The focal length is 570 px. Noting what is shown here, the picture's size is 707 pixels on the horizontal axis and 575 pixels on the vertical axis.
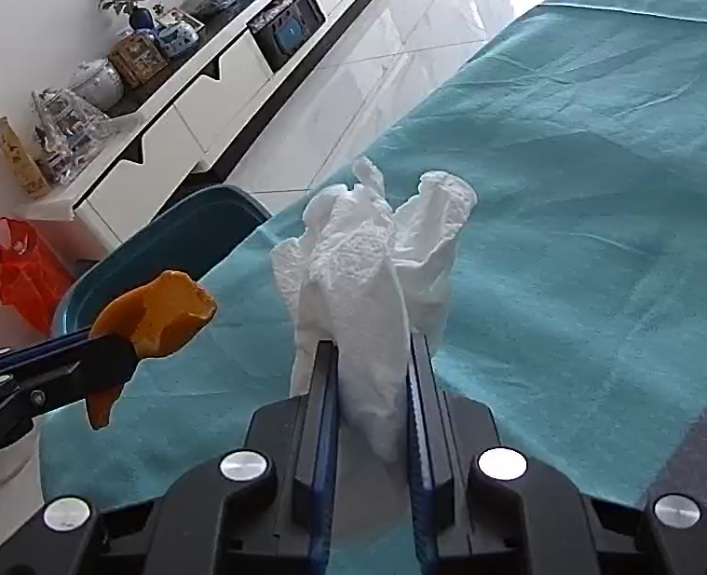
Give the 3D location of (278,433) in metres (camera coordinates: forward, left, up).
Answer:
(0.093, 0.012, -0.025)

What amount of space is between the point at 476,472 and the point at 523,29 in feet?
0.966

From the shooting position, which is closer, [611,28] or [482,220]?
[482,220]

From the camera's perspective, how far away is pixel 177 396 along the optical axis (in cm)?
22.4

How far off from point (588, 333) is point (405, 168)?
4.94 inches

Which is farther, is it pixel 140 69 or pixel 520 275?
pixel 140 69

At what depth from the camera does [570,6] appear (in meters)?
0.295

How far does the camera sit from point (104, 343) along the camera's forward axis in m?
0.175

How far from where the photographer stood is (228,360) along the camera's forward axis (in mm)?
228

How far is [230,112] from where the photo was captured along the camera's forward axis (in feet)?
5.958

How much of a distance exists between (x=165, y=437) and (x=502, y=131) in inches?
7.68

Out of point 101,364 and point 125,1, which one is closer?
point 101,364

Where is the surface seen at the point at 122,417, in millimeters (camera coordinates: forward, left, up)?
(226, 97, -57)

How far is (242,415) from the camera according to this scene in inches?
8.16

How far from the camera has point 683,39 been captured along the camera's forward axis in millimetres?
233

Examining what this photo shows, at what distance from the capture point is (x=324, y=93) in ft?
6.548

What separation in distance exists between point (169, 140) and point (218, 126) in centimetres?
21.1
